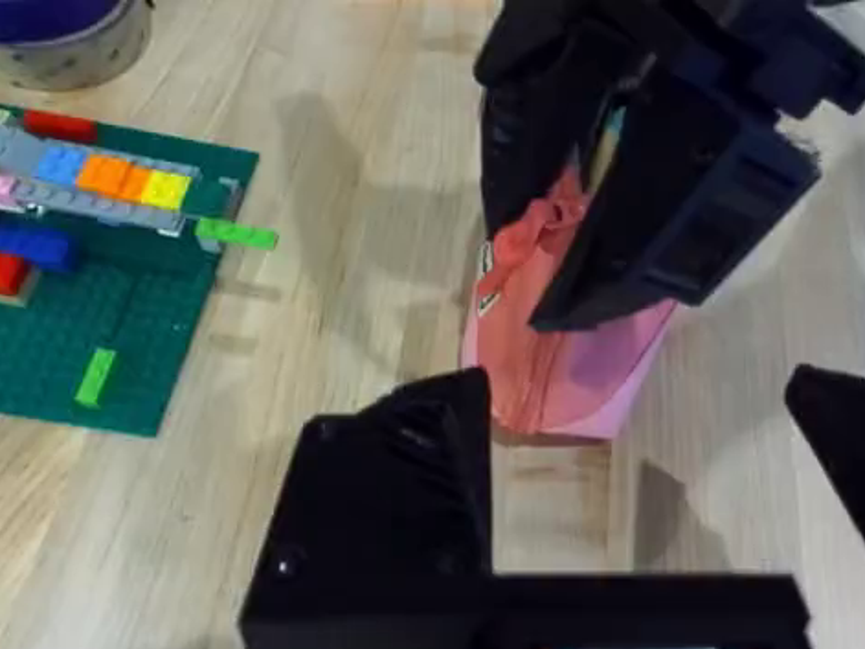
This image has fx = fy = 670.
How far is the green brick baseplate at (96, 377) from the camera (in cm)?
27.5
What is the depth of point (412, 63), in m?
0.41
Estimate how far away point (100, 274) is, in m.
0.31
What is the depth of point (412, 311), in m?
0.33
